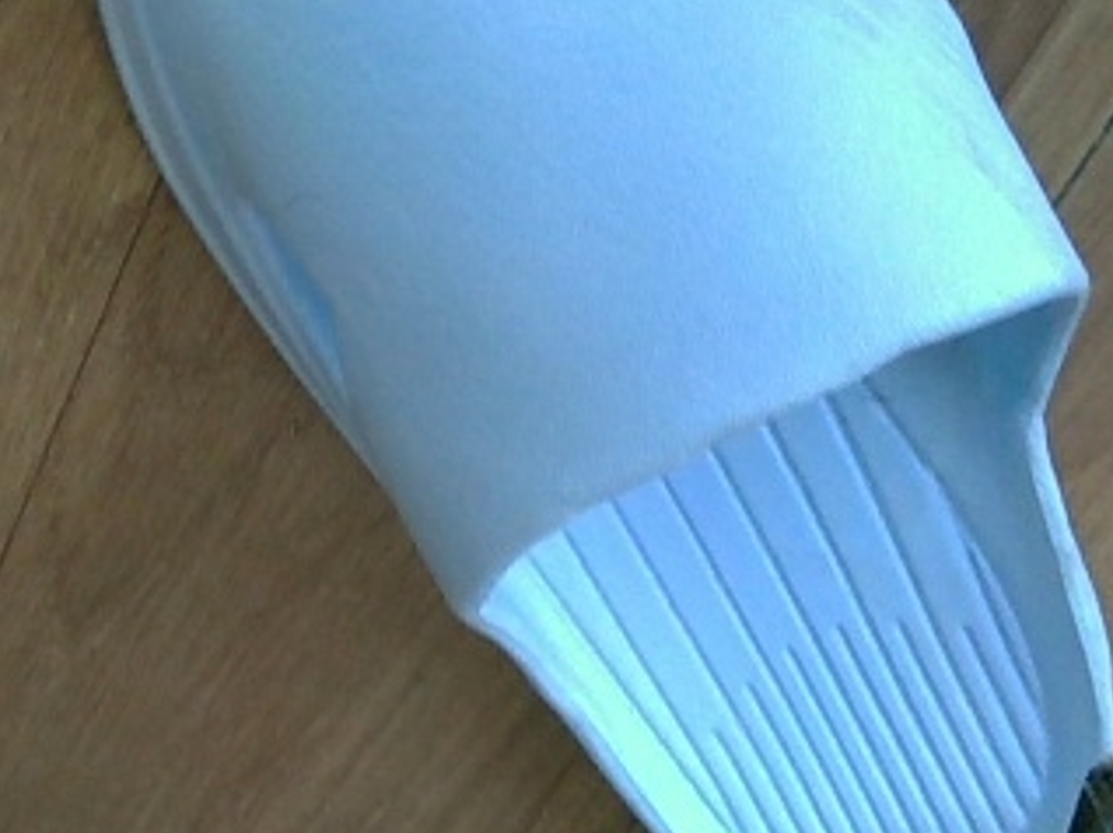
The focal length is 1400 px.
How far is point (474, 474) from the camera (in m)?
0.164
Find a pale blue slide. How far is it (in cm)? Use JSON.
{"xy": [586, 103], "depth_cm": 14.7}
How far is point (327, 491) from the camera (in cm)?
22.6
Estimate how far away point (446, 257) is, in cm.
15.6
